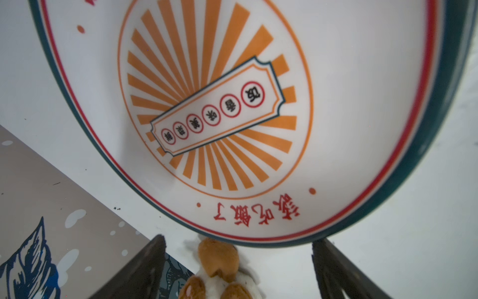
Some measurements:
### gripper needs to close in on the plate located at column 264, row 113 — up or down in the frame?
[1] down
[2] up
2

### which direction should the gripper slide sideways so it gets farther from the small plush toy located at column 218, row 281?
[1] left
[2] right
2

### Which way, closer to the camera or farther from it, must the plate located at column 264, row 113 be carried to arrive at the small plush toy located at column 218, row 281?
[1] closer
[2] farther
2

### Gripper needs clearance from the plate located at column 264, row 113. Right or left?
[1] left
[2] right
1

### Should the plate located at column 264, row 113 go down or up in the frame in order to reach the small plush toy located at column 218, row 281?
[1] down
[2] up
1

